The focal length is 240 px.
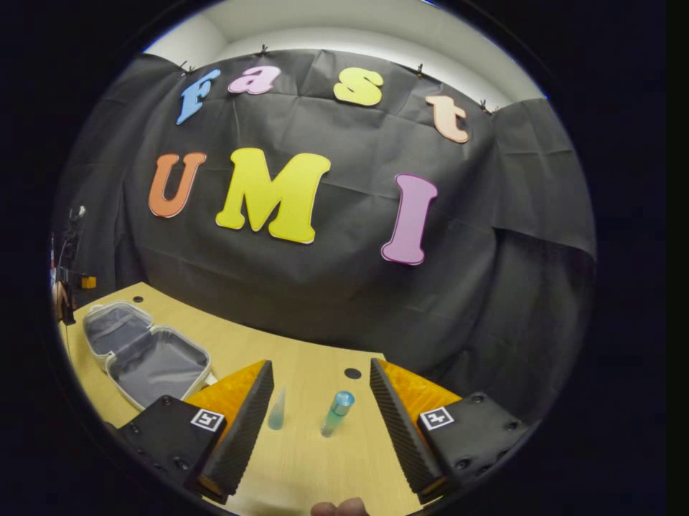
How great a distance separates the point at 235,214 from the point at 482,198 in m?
0.958

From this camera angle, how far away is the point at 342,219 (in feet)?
2.268

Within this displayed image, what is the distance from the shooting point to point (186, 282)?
0.695 meters

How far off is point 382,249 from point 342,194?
0.759 ft

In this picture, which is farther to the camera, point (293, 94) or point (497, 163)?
point (497, 163)

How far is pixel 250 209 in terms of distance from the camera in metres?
0.675

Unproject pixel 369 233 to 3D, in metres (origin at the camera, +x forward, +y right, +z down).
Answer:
(0.691, 0.077, -0.083)

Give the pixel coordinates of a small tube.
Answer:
[276,410]

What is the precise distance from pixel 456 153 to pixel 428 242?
441 millimetres

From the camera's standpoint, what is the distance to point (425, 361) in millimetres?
842

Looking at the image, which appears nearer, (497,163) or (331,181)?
(331,181)

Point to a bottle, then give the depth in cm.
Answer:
(336, 413), 30.4 cm

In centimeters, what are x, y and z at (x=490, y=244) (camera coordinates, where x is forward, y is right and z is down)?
(82.3, 62.6, -6.6)

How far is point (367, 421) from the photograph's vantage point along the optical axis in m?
0.399

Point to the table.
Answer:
(300, 459)

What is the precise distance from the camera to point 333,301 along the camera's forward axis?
735 millimetres

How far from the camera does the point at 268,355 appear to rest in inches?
23.34

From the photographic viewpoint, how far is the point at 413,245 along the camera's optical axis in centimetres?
71.4

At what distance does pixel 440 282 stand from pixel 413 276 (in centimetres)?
12.7

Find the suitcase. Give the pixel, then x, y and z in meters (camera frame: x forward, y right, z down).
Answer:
(146, 356), at (0.341, -0.482, 0.278)
